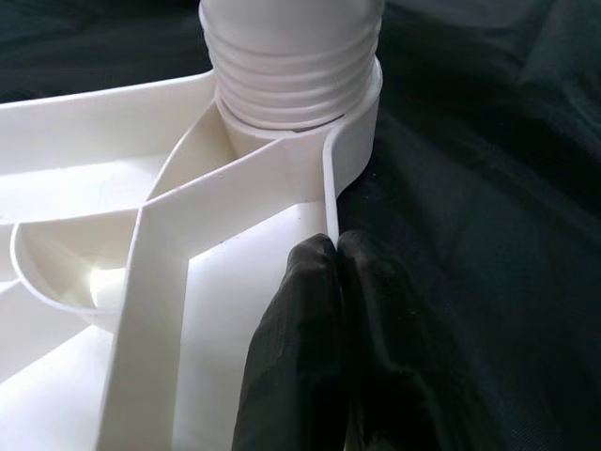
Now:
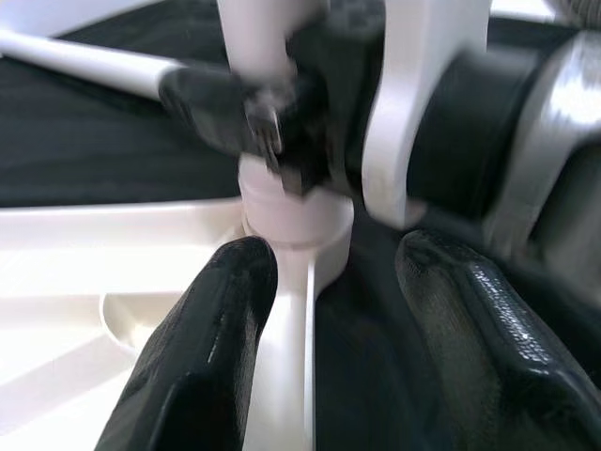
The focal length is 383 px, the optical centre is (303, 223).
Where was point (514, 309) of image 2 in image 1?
on the gripper
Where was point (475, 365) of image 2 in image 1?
on the gripper
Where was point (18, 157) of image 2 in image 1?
out of view
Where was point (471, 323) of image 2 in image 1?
on the gripper
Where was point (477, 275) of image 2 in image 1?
on the gripper
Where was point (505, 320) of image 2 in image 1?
on the gripper
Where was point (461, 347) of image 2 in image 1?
on the gripper
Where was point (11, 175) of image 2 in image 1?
out of view
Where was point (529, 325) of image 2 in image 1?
on the gripper
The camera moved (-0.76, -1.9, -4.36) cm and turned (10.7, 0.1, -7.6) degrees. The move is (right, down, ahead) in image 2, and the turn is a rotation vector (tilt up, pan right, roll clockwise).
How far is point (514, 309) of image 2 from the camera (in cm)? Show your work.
In image 1: it moves with the camera, so can't triangulate
Estimated depth ~ 6.3 cm
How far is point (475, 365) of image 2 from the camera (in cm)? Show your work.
In image 1: it moves with the camera, so can't triangulate
Estimated depth ~ 6.3 cm
